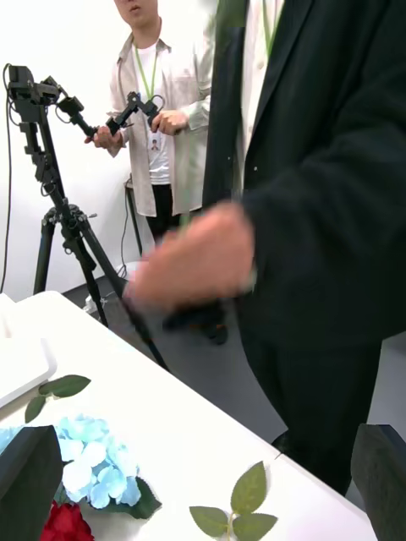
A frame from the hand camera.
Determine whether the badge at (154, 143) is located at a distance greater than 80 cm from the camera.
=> yes
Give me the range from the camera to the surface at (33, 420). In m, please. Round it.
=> 0.63 m
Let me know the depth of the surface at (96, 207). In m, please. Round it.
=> 2.50 m
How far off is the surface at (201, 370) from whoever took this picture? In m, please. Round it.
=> 1.70 m
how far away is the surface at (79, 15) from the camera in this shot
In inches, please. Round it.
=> 80 in
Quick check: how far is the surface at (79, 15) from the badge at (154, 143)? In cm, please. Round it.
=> 119 cm
